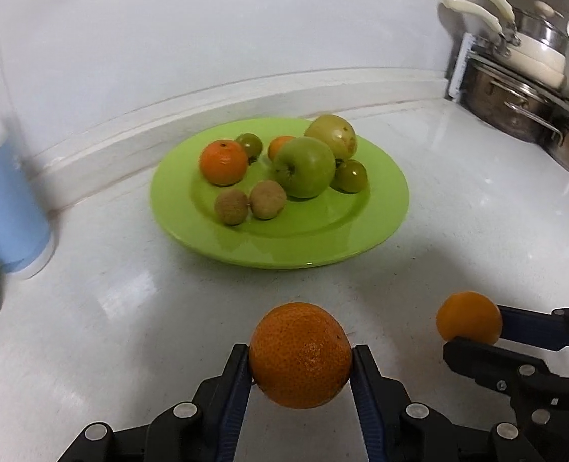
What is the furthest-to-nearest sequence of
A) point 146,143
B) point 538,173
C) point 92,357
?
point 538,173, point 146,143, point 92,357

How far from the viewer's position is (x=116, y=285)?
0.633 feet

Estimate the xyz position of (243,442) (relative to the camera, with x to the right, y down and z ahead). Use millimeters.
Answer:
(-22, 103, 126)

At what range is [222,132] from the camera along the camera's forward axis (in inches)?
12.46

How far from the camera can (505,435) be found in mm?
51

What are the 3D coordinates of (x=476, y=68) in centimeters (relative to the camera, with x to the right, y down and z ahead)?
(36.9, -34.1, 46.8)

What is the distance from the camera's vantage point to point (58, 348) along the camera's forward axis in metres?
0.15

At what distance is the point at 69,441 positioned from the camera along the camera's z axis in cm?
11.2

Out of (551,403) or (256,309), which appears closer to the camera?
(551,403)

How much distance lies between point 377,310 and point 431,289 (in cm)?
4.8

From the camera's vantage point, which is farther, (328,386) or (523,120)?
(523,120)

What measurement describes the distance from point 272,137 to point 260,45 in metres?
0.12

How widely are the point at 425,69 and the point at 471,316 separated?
554mm

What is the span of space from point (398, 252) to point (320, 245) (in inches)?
2.57

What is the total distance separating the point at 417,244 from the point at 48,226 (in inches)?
12.17

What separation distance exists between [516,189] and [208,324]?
397mm

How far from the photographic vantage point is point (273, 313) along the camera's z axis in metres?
0.11

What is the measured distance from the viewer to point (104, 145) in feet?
0.85

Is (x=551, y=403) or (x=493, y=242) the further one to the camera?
(x=493, y=242)

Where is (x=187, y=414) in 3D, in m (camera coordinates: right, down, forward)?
(-0.027, 0.049, 0.070)

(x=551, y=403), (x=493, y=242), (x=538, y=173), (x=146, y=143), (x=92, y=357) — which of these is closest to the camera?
(x=551, y=403)

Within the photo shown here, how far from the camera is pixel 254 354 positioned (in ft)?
0.34

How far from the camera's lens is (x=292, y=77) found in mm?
361
